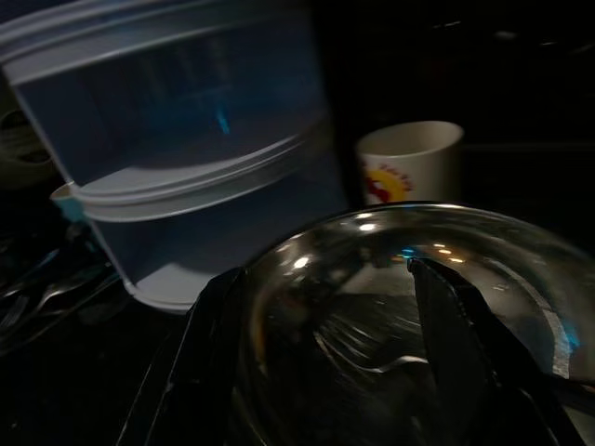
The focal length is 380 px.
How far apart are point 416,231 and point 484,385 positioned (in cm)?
17.6

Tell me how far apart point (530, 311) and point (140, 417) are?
187 mm

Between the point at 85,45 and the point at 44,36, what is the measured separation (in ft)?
0.078

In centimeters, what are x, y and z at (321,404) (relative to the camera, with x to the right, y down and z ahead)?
(1.1, 9.2, 18.5)

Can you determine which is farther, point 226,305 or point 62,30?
point 62,30

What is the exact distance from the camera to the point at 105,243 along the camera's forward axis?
349mm

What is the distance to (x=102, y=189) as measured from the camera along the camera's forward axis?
0.313 meters

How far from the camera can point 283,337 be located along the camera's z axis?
0.708ft

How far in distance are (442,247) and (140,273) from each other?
0.945ft

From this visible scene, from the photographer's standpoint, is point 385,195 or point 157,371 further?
point 385,195

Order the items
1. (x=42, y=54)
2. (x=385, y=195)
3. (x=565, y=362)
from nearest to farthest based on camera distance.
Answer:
(x=565, y=362) → (x=42, y=54) → (x=385, y=195)

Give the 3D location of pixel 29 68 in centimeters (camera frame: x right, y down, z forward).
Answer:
(-17.3, -9.7, 24.2)

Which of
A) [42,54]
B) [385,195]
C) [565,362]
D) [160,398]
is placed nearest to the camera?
[160,398]

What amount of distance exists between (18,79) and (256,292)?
211 millimetres

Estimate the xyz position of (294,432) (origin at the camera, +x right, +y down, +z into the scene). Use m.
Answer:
(-0.002, 0.099, 0.175)

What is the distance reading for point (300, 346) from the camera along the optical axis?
0.213m

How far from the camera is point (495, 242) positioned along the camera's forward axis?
20.7 cm

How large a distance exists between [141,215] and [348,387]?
7.80 inches

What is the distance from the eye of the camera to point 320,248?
9.80 inches

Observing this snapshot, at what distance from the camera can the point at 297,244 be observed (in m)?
0.248

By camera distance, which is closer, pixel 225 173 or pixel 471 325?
pixel 471 325

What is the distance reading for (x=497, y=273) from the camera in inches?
7.99

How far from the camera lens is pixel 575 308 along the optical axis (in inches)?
6.95
